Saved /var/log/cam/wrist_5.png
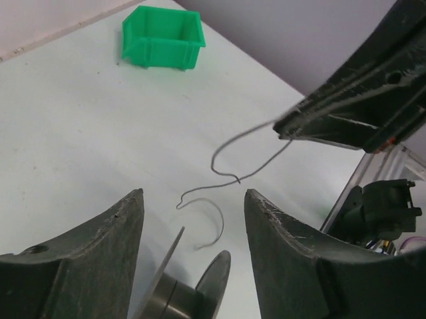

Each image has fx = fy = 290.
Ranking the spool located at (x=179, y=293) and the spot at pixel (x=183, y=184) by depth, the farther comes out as the spot at pixel (x=183, y=184).
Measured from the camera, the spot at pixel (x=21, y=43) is 602 mm away.
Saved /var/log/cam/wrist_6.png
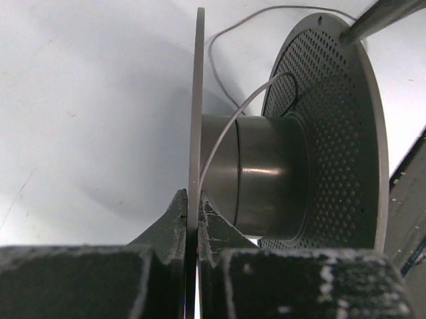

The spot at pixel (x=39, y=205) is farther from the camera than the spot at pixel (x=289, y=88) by 101 mm.
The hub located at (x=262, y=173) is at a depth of 158 mm.
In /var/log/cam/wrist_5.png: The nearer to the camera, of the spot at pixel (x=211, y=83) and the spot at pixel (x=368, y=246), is the spot at pixel (x=368, y=246).
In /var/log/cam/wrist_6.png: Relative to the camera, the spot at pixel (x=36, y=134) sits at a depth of 282 mm.
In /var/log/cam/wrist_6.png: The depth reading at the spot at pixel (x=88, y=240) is 289 mm.
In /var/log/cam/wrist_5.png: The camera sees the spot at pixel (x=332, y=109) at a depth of 211 mm.
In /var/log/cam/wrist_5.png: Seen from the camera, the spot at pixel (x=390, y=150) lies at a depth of 722 mm.
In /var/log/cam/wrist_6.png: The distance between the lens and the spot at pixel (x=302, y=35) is 170 mm.
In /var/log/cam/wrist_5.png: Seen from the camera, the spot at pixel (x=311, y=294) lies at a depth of 65 mm.
